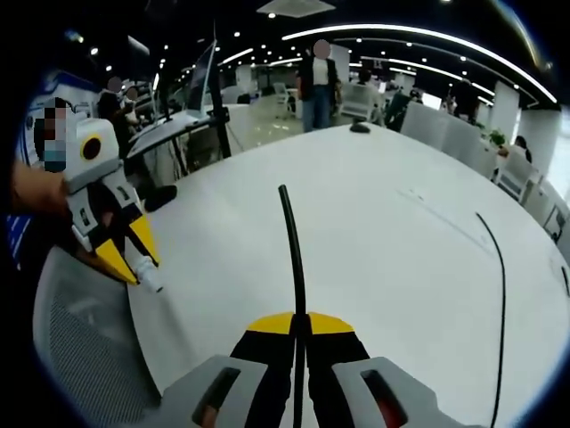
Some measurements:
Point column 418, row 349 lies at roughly 6.0 in from the camera.
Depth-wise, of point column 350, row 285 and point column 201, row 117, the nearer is point column 350, row 285.
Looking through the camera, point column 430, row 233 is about 11.7 in away.
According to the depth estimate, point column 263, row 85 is 175.4 in from the camera.
